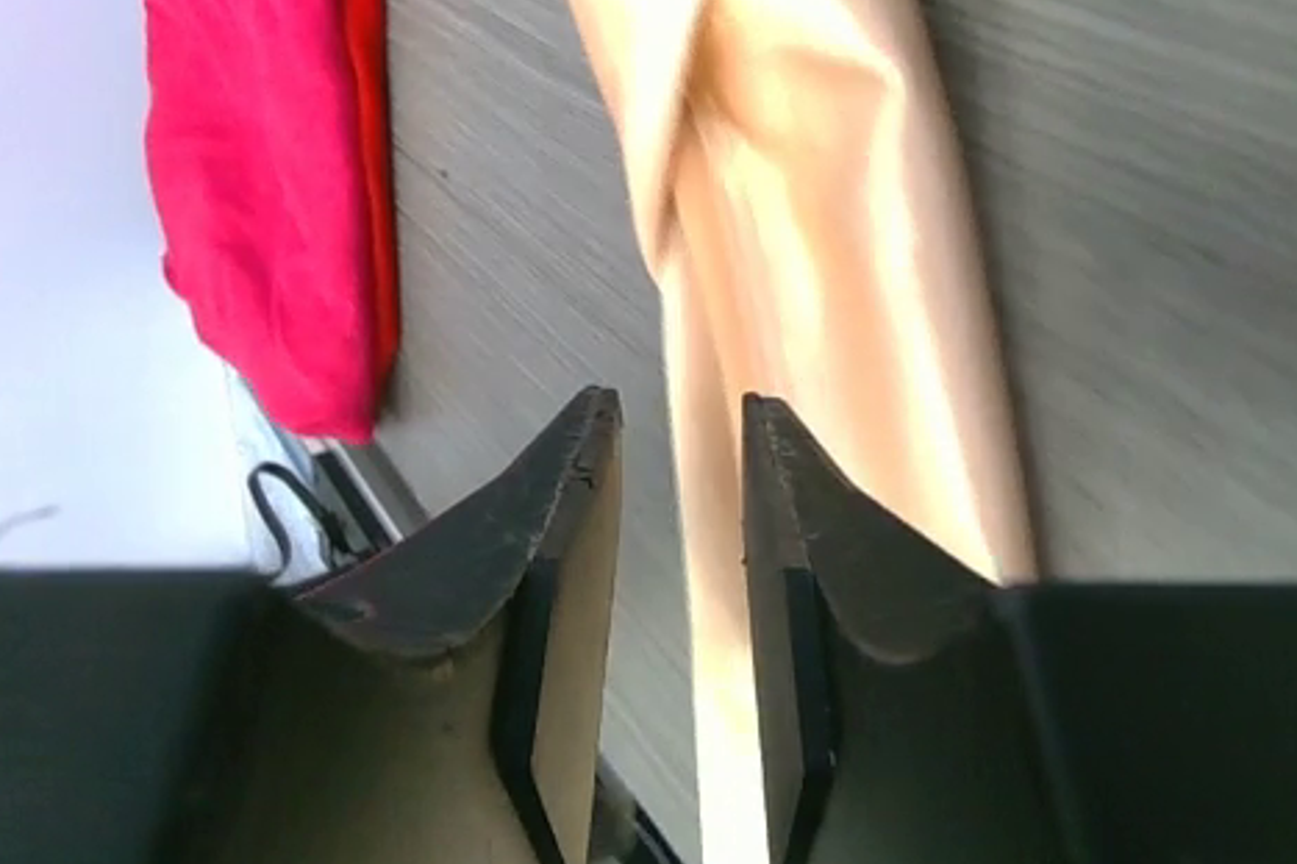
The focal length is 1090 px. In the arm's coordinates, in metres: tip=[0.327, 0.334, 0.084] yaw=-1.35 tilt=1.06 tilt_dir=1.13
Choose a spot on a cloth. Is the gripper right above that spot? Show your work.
Cloth: at (256, 179)
Spot straight below the gripper: (967, 335)
Gap right in the picture ≈ -0.387 m
Gap up in the picture ≈ -0.038 m (measured in the arm's xy plane; from this camera angle, the point appears above the landing spot)
Picture right, in the arm's axes = (cos(yaw), sin(yaw)) = (cos(-1.35), sin(-1.35)) = (0.219, -0.976)
Picture up, in the arm's axes = (-sin(yaw), cos(yaw)) = (0.976, 0.219)
Move = gap right × picture right + gap up × picture up = -0.387 × (0.219, -0.976) + (-0.038) × (0.976, 0.219) = (-0.122, 0.369) m
Goal = tip + move = (0.327, 0.334) + (-0.122, 0.369) = (0.205, 0.703) m
Distance to move = √((-0.122)² + 0.369²) = 0.389 m
Lined up (within 0.02 m)? 0.389 ≥ 0.02, so no
